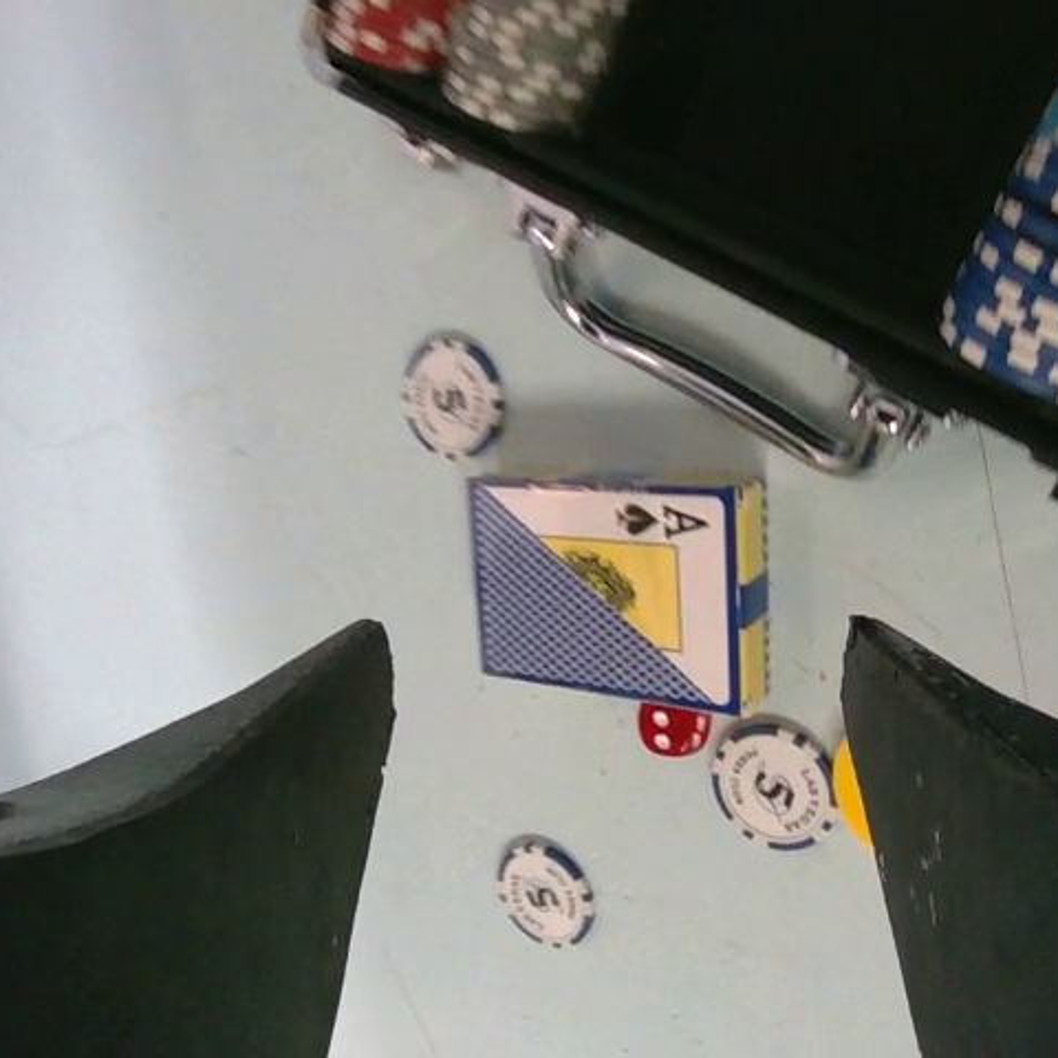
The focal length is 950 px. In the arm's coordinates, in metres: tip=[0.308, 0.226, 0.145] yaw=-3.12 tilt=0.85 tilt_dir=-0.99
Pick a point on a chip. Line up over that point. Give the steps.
Chip: at (776, 794)
Spot straight below the gripper: (865, 518)
Gap right in the picture ≈ -0.023 m
Gap up in the picture ≈ -0.087 m
Picture right, in the arm's axes = (cos(yaw), sin(yaw)) = (cos(-3.12), sin(-3.12)) = (-1.000, -0.022)
Picture up, in the arm's axes = (-sin(yaw), cos(yaw)) = (0.022, -1.000)
Move = gap right × picture right + gap up × picture up = -0.023 × (-1.000, -0.022) + (-0.087) × (0.022, -1.000) = (0.021, 0.088) m
New position = tip + move = (0.308, 0.226) + (0.021, 0.088) = (0.329, 0.314) m
Distance to move = √(0.021² + 0.088²) = 0.090 m
Already lined up (within 0.02 m)? 0.090 ≥ 0.02, so no
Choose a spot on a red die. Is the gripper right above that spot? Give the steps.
Red die: at (671, 728)
Spot straight below the gripper: (865, 518)
Gap right in the picture ≈ -0.051 m
Gap up in the picture ≈ -0.067 m
Picture right, in the arm's axes = (cos(yaw), sin(yaw)) = (cos(-3.12), sin(-3.12)) = (-1.000, -0.022)
Picture up, in the arm's axes = (-sin(yaw), cos(yaw)) = (0.022, -1.000)
Move = gap right × picture right + gap up × picture up = -0.051 × (-1.000, -0.022) + (-0.067) × (0.022, -1.000) = (0.050, 0.068) m
New position = tip + move = (0.308, 0.226) + (0.050, 0.068) = (0.358, 0.294) m
Distance to move = √(0.050² + 0.068²) = 0.084 m
Lined up (within 0.02 m)? 0.084 ≥ 0.02, so no
